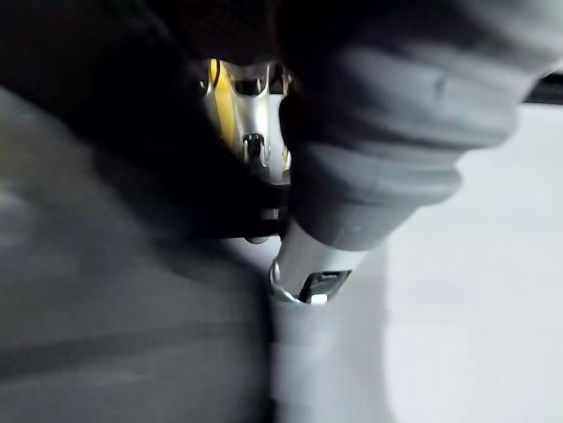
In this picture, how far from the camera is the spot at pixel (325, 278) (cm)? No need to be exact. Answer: About 12 cm from the camera.
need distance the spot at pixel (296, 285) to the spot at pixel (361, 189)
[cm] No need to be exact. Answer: Roughly 6 cm.
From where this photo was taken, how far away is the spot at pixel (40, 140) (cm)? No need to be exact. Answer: The depth is 10 cm.
